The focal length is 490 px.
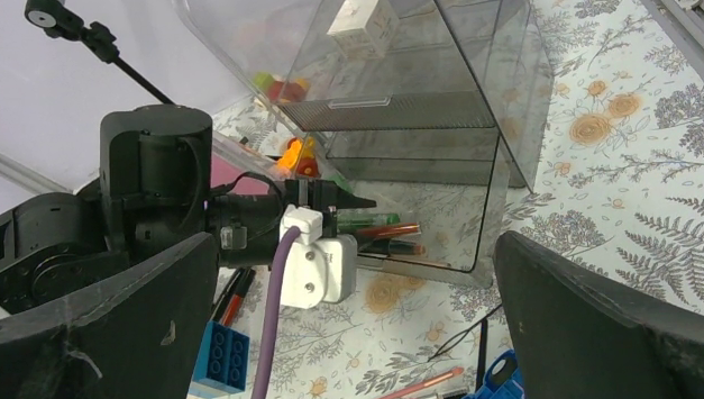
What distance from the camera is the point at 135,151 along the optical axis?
0.314m

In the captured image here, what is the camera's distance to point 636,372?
7.4cm

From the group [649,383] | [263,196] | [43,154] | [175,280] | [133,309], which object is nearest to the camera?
[649,383]

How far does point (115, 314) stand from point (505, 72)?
1.313 ft

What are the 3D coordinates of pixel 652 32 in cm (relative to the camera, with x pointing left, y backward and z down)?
(-33.1, -52.0, -18.5)

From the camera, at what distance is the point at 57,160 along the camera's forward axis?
1025 mm

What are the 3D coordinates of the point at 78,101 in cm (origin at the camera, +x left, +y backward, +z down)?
(51.5, -90.6, -18.4)

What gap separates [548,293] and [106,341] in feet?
0.293

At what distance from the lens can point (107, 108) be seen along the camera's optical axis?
3.036ft

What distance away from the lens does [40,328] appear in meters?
0.077

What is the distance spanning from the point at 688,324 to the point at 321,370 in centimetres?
48.2

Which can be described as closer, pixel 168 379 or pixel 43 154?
pixel 168 379

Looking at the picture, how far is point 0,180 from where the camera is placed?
1.005 meters

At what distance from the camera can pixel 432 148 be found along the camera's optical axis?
0.495 m

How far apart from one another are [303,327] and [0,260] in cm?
32.5

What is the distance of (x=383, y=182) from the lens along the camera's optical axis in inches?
24.09

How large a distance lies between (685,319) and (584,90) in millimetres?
510

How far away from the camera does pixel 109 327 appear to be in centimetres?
8.7

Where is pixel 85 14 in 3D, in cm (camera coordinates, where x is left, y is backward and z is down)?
(42.8, -76.9, -29.8)

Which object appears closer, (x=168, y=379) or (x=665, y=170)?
(x=168, y=379)

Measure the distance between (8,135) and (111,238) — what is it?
835 millimetres

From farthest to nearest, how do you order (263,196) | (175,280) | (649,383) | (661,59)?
(661,59) > (263,196) > (175,280) > (649,383)

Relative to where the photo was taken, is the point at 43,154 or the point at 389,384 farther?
the point at 43,154
